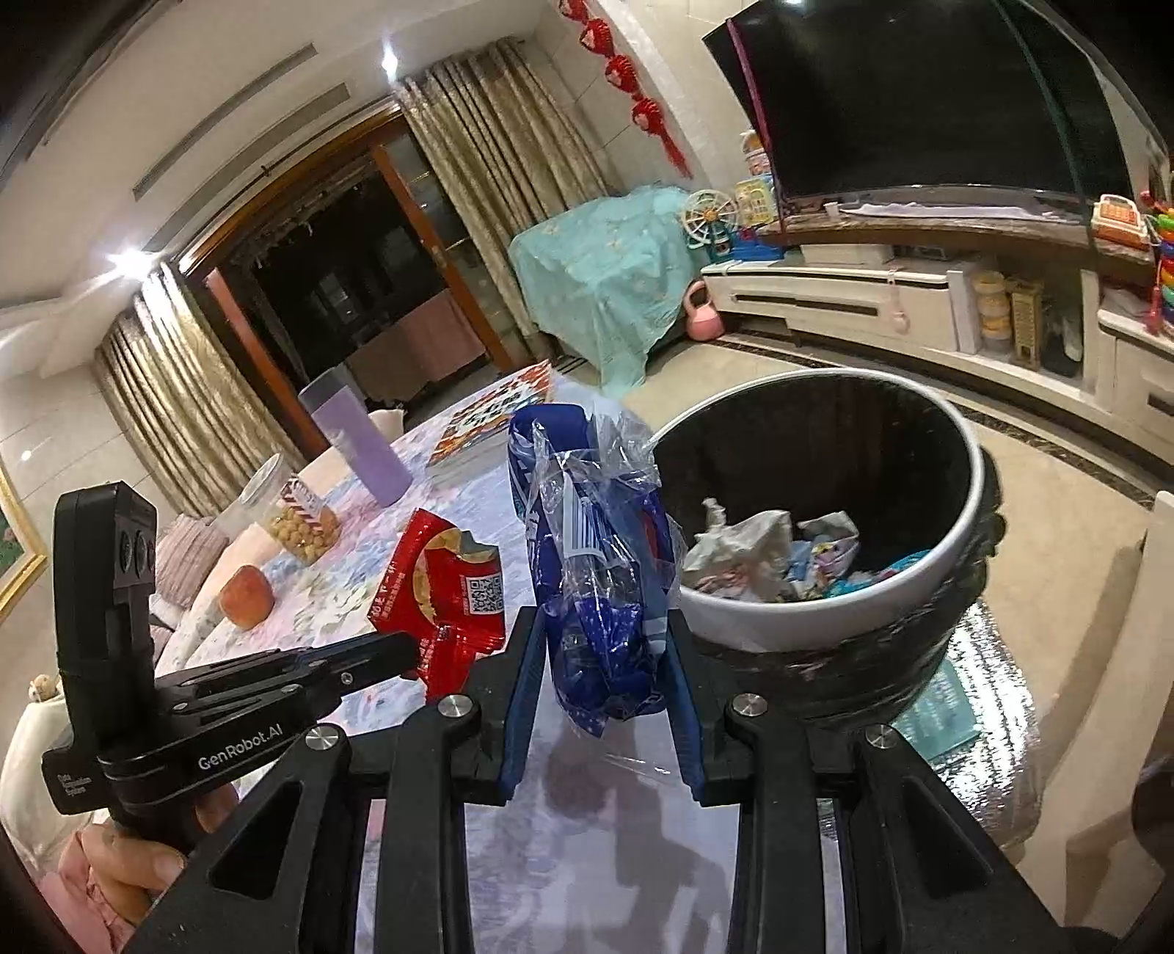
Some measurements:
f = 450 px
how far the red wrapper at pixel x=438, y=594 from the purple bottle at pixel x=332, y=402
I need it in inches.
approximately 16.9 in
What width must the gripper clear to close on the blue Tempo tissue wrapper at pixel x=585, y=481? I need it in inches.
approximately 1.5 in
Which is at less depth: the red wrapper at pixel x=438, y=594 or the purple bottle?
the red wrapper
